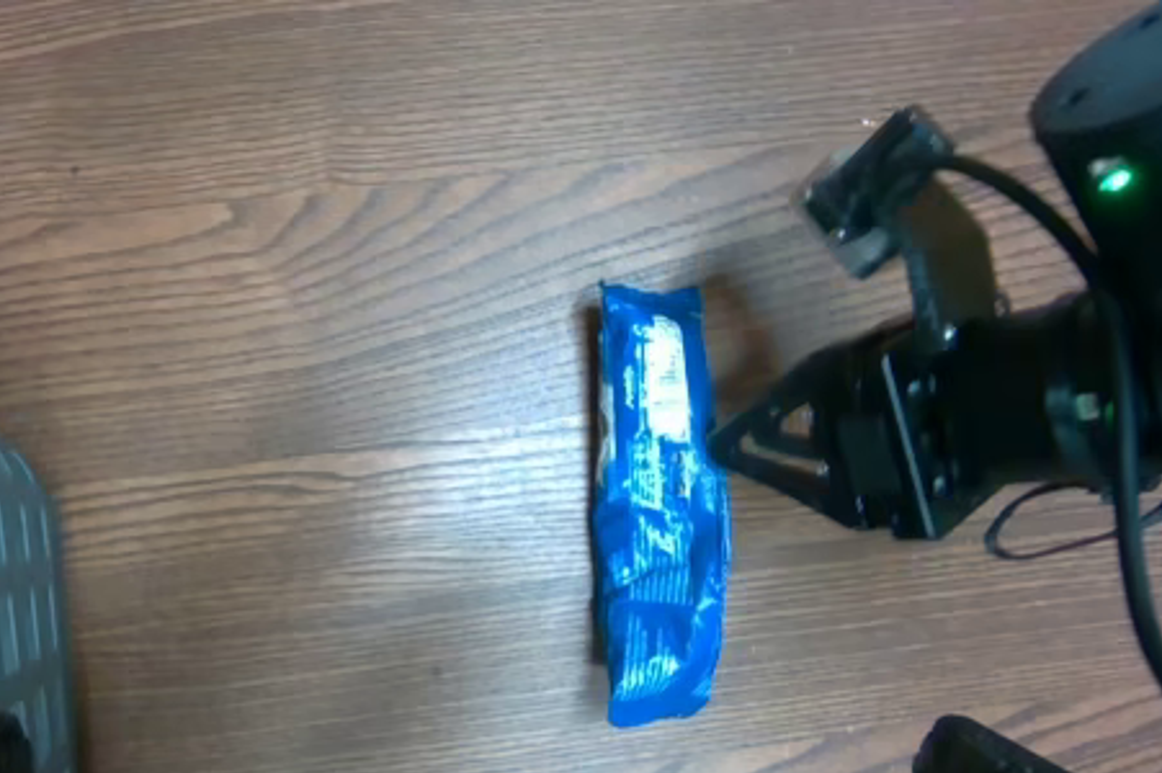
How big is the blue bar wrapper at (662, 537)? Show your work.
True span ≈ 18.6 cm
Edge pixels: (662, 295), (662, 717)
Span in pixels = 717 − 295 = 422 px
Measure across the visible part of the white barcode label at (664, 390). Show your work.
True span ≈ 5.3 cm
Edge pixels: (664, 320), (664, 439)
Span in pixels = 439 − 320 = 119 px
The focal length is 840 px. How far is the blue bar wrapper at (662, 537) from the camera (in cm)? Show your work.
Depth = focal length × true span / span in pixels = 840 × 18.6 / 422 = 37.0 cm
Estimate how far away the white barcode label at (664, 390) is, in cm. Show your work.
Depth = focal length × true span / span in pixels = 840 × 5.3 / 119 = 37.4 cm
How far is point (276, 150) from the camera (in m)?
0.396
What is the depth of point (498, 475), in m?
0.392
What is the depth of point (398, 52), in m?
0.402
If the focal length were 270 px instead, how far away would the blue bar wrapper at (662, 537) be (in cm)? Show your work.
Depth = focal length × true span / span in pixels = 270 × 18.6 / 422 = 11.9 cm
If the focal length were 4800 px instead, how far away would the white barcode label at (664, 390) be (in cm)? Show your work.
Depth = focal length × true span / span in pixels = 4800 × 5.3 / 119 = 213.8 cm
